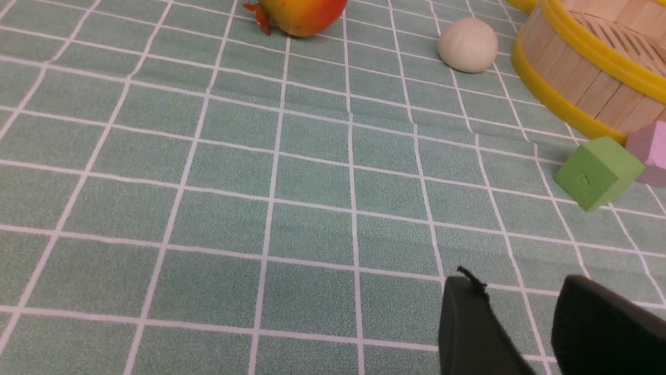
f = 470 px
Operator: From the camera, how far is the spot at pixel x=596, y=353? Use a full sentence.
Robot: The range from the camera to the spot at pixel x=596, y=353 is 9.7 cm.
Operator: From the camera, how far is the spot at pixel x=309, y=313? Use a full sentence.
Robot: The range from the camera to the spot at pixel x=309, y=313 is 21.9 cm.
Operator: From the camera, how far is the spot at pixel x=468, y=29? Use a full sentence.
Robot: The range from the camera to the spot at pixel x=468, y=29 is 40.1 cm.
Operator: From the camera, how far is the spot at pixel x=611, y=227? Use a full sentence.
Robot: The range from the camera to the spot at pixel x=611, y=227 is 31.9 cm.
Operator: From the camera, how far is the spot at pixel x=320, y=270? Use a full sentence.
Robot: The range from the camera to the spot at pixel x=320, y=270 is 23.7 cm.
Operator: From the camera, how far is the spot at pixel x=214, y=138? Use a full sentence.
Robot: The range from the camera to the spot at pixel x=214, y=138 is 28.1 cm.
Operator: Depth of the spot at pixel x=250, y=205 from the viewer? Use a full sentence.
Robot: From the viewpoint of this photo, the spot at pixel x=250, y=205 is 25.4 cm away.
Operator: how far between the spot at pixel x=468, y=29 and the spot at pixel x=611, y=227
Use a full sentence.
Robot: In the real scene, the spot at pixel x=468, y=29 and the spot at pixel x=611, y=227 are separated by 19.6 cm, point to point.
